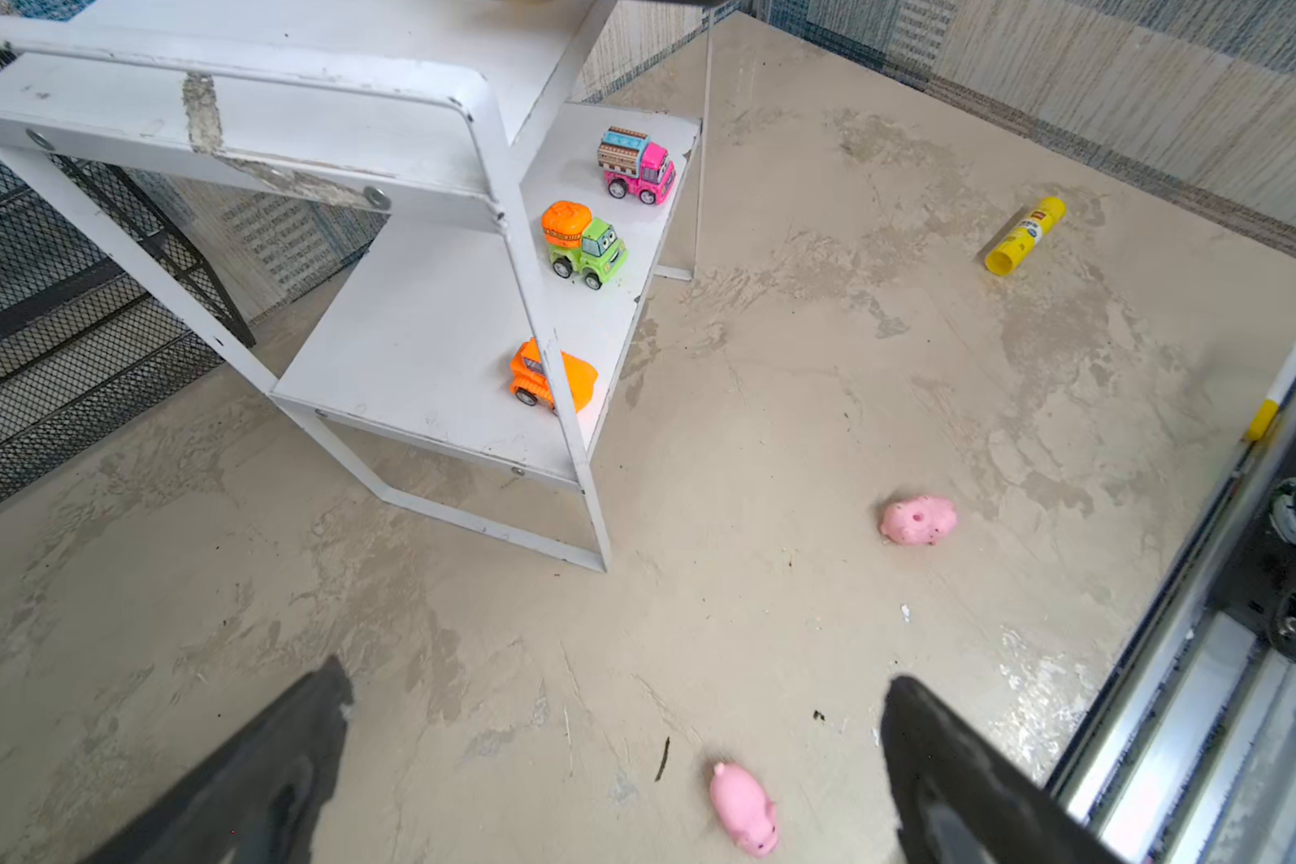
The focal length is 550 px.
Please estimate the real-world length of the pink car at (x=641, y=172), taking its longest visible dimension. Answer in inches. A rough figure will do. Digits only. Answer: 2
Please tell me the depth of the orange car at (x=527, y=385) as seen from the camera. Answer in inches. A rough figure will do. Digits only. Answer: 12
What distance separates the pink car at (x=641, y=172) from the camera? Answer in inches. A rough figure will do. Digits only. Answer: 14
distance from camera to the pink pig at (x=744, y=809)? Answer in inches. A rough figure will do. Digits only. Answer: 13
